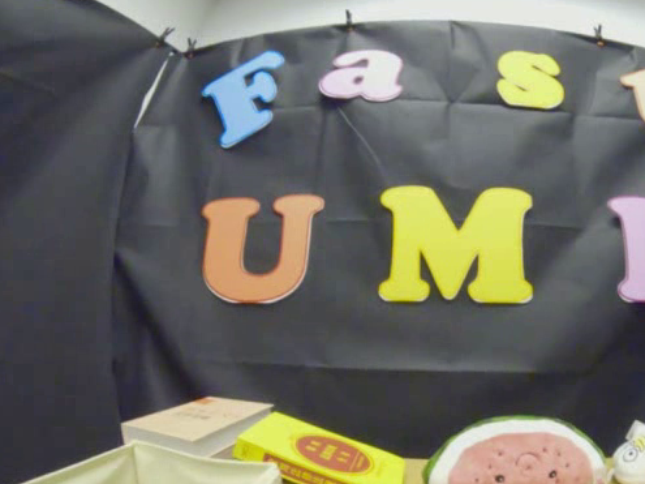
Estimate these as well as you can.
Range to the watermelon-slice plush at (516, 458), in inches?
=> 19.7in
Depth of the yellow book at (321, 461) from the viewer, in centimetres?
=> 54.8cm
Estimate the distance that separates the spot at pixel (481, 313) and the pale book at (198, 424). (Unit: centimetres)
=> 65.4cm
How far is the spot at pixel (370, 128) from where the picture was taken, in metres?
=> 1.071m
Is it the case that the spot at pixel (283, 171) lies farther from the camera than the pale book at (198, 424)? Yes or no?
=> yes
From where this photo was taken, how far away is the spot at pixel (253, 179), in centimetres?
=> 113.5cm
